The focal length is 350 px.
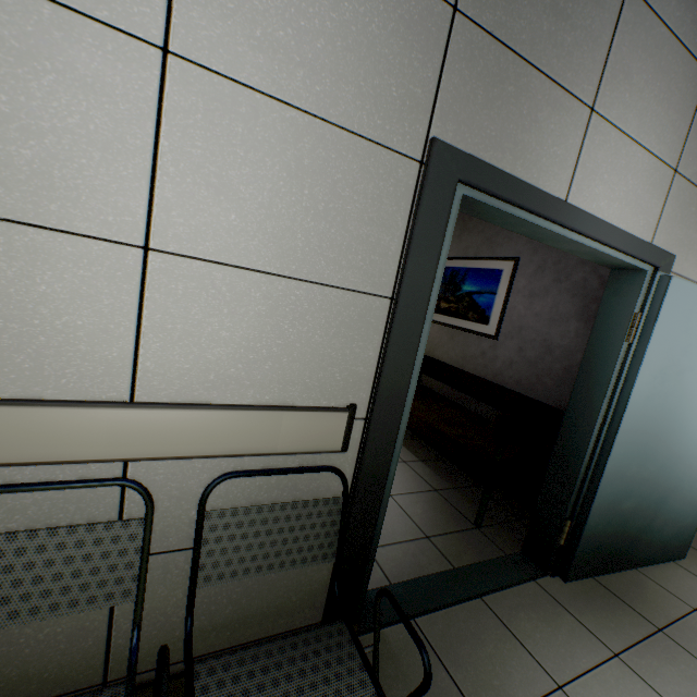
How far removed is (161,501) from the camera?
1.13m

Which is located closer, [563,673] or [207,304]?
[207,304]

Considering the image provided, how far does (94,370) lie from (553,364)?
3476mm

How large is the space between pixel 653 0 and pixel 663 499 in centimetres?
294

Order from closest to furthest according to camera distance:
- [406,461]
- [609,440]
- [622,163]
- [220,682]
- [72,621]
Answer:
[220,682] → [72,621] → [622,163] → [609,440] → [406,461]

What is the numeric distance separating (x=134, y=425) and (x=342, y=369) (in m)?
0.68

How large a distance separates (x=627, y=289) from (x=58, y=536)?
9.39 feet

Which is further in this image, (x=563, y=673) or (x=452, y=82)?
(x=563, y=673)

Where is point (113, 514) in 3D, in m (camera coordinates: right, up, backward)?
(-0.73, -0.51, -1.08)

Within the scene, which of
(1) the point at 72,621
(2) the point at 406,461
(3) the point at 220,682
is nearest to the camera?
(3) the point at 220,682

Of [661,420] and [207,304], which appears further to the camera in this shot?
[661,420]

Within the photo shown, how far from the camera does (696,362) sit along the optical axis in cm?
225

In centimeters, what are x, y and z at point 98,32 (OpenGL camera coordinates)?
(-58, 74, -81)

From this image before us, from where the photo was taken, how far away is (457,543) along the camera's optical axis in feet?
8.23

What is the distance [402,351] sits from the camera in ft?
4.50

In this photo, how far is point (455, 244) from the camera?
456 centimetres

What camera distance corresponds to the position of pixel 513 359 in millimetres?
3631

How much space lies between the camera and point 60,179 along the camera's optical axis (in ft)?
2.77

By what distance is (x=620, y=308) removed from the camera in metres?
2.12

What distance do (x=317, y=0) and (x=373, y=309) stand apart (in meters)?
0.92

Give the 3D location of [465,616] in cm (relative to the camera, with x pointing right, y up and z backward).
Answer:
(65, -148, -192)

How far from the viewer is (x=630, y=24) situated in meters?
1.52

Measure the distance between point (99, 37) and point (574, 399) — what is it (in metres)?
2.77
